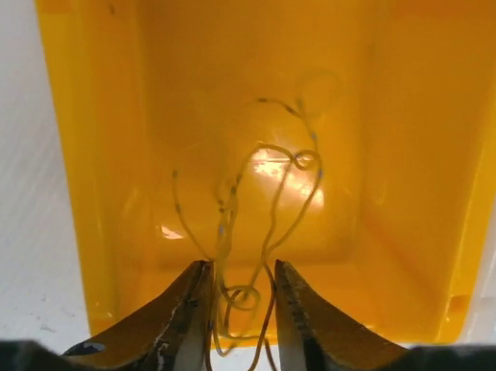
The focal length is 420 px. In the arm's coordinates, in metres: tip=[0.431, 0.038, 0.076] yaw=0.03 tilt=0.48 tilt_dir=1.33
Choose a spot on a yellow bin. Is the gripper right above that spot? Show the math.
Yellow bin: at (402, 60)
Spot straight below the gripper: (231, 220)
Offset right in the image: about 0.059 m
Offset up in the image: about 0.069 m
Image right, in the arm's axes = (cos(yaw), sin(yaw)) = (cos(0.03), sin(0.03)) = (1.000, 0.030)
Image up, in the arm's axes = (-sin(yaw), cos(yaw)) = (-0.030, 1.000)
Move = offset right * image right + offset up * image up = 0.059 * (1.000, 0.030) + 0.069 * (-0.030, 1.000) = (0.057, 0.071) m
Goal = tip + move = (0.431, 0.038) + (0.057, 0.071) = (0.488, 0.109) m
Distance to move = sqrt(0.057^2 + 0.071^2) = 0.091 m
Lined up (within 0.02 m)? 0.091 >= 0.02, so no
